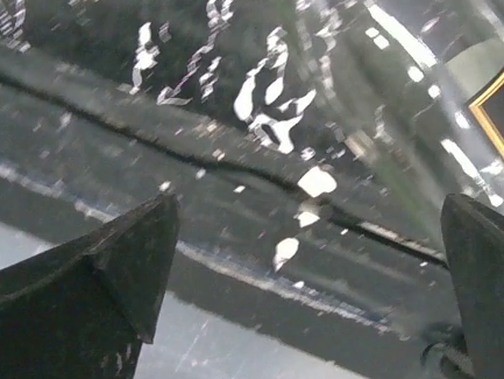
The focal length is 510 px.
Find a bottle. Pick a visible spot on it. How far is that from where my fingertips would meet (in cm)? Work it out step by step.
Where the fingertips would meet: pixel (309, 203), depth ≈ 14.9 cm
Bottle: pixel (412, 62), depth ≈ 26.0 cm
Ahead = object depth - fingertip depth = 26.0 - 14.9 = 11.1 cm
Right of the fingertips ≈ 5.1 cm
Down from the fingertips ≈ -5.8 cm
Straight-line distance = √(ahead² + right² + down²) = √(11.1² + 5.1² + (-5.8)²) = 13.5 cm
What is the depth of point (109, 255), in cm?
10.0
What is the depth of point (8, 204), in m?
0.37
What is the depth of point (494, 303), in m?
0.11
